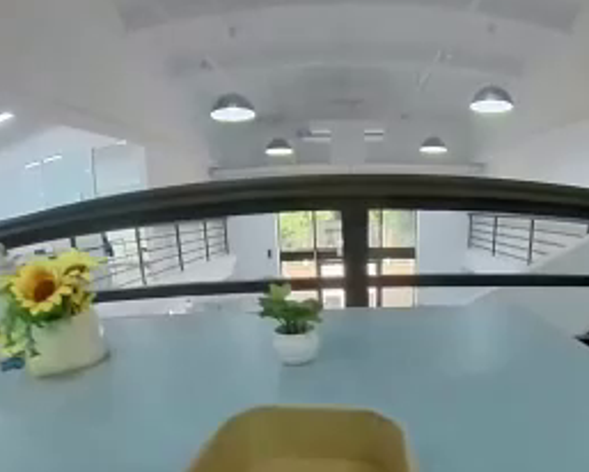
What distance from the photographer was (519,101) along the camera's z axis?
464.2cm

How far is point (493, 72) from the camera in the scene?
4.585 metres

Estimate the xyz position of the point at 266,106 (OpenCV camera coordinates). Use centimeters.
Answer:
(-48.9, -216.7, 603.9)

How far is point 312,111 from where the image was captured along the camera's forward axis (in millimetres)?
6036

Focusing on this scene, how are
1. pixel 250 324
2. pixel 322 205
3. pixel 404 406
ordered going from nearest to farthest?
1. pixel 404 406
2. pixel 250 324
3. pixel 322 205

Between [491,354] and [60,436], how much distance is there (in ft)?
1.701

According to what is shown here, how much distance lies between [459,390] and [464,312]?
309 mm

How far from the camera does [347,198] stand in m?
0.762

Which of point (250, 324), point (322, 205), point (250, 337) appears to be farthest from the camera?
point (322, 205)

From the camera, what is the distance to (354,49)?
476.6 cm

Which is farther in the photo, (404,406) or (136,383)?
(136,383)

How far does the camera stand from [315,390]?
0.345m

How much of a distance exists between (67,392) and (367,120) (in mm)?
6130

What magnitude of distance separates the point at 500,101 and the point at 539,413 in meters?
4.427

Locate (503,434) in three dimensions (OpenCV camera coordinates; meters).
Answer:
(0.174, 0.162, 0.223)

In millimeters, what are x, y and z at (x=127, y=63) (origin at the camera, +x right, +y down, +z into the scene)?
(-2200, -2313, 4518)

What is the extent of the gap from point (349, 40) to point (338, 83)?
36.87 inches

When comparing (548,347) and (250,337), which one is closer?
(548,347)

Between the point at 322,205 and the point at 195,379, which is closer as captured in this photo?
the point at 195,379

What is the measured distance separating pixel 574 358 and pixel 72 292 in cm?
69.7

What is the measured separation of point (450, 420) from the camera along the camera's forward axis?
0.258 meters

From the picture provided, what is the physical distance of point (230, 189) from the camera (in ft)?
2.584

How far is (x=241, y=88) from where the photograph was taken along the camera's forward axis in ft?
18.632
